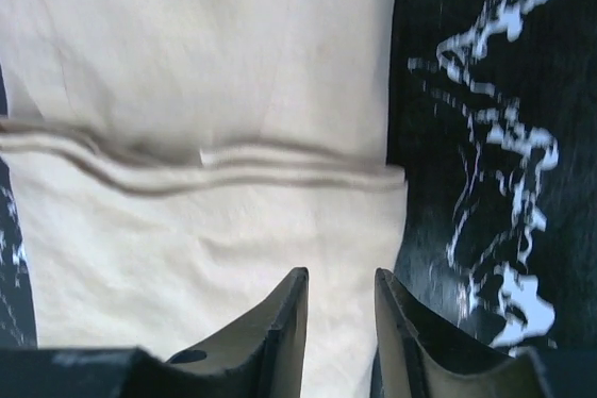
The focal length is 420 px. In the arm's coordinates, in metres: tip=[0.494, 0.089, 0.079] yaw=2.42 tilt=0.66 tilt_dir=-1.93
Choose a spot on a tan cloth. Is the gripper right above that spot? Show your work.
Tan cloth: at (226, 84)
Going straight down, the gripper lands at: (369, 237)
Gap right in the picture ≈ -0.072 m
Gap up in the picture ≈ 0.071 m
Picture right, in the arm's axes = (cos(yaw), sin(yaw)) = (cos(2.42), sin(2.42)) = (-0.751, 0.661)
Picture up, in the arm's axes = (-sin(yaw), cos(yaw)) = (-0.661, -0.751)
Move = gap right * picture right + gap up * picture up = -0.072 * (-0.751, 0.661) + 0.071 * (-0.661, -0.751) = (0.007, -0.101) m
Goal = tip + move = (0.494, 0.089) + (0.007, -0.101) = (0.501, -0.012) m
Distance to move = sqrt(0.007^2 + (-0.101)^2) = 0.101 m
Lined up (within 0.02 m)? 0.101 >= 0.02, so no
